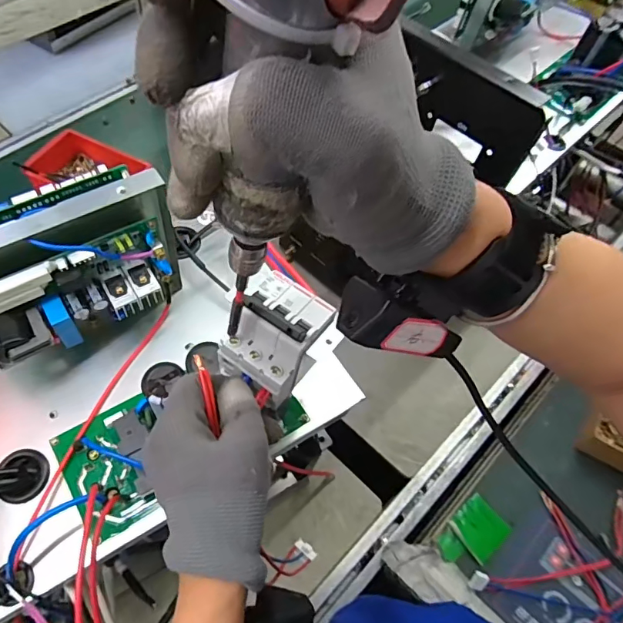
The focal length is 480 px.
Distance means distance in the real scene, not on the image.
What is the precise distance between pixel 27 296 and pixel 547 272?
33.5cm

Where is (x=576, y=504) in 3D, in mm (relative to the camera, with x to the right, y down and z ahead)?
(341, 255, 652)

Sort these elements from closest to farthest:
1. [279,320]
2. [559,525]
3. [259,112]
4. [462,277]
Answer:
[259,112] < [462,277] < [279,320] < [559,525]

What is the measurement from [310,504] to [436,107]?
486 mm

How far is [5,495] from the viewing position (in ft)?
1.119

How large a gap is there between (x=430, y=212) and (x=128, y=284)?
0.894 ft

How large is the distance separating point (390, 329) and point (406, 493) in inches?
18.59

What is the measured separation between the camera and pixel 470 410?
750 mm

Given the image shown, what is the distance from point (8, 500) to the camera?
337mm

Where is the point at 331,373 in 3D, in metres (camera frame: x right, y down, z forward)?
(0.016, 0.059, 0.441)

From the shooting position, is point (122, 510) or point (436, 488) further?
point (436, 488)

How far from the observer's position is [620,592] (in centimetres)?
59.1

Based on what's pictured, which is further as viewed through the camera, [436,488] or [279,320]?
[436,488]

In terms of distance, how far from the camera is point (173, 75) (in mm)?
154

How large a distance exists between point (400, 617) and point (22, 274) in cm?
47.6

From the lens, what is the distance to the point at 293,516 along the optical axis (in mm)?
607

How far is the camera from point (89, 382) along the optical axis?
420 mm

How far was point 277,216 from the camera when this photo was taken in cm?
18.8

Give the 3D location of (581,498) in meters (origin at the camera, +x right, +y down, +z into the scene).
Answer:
(0.346, 0.247, 0.651)

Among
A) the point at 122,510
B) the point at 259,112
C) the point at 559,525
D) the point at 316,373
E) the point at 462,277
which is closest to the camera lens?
the point at 259,112

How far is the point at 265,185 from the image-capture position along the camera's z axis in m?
0.174

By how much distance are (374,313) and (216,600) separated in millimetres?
173

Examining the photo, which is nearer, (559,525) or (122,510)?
(122,510)
